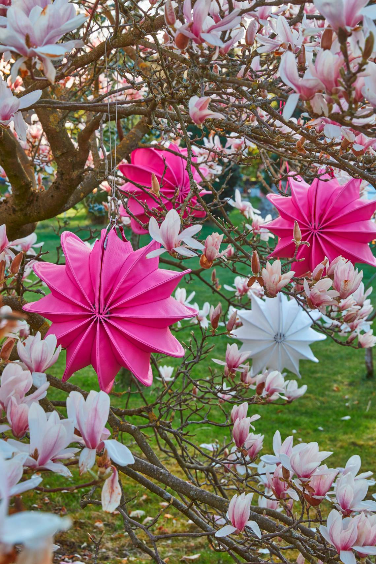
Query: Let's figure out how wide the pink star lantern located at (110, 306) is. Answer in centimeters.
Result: Around 23.4cm across.
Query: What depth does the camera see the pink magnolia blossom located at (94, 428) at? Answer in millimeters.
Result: Roughly 952mm.
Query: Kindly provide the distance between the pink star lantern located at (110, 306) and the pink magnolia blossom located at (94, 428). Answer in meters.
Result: It comes to 0.254m.
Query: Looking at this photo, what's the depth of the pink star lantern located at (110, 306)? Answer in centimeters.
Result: The pink star lantern located at (110, 306) sits about 116.7cm away.
